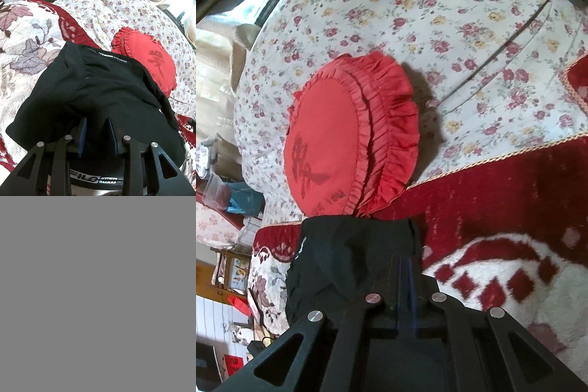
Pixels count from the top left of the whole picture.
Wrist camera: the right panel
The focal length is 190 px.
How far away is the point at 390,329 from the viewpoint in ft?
0.20

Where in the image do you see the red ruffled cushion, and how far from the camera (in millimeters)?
(350,136), 270 millimeters

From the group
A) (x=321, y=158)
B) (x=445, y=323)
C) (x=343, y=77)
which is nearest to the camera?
(x=445, y=323)

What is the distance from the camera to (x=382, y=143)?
269mm

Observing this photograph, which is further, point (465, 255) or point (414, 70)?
point (414, 70)

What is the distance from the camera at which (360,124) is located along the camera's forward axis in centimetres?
26.0

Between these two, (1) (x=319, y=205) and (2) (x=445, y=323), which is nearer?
(2) (x=445, y=323)

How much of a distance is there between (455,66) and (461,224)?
25.2 cm

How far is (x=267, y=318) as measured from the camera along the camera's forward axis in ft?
1.51

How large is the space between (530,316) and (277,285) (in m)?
0.70

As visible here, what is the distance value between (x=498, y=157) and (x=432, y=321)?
19.9 centimetres

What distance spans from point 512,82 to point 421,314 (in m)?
0.34

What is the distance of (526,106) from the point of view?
21.4cm

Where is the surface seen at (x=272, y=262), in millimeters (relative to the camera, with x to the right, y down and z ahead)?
(-439, 230, 541)

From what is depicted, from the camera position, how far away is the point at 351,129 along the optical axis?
10.48 inches

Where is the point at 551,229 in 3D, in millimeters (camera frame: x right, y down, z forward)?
(133, 24, 110)

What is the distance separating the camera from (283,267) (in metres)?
0.54

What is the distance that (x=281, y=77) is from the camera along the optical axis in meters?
0.35
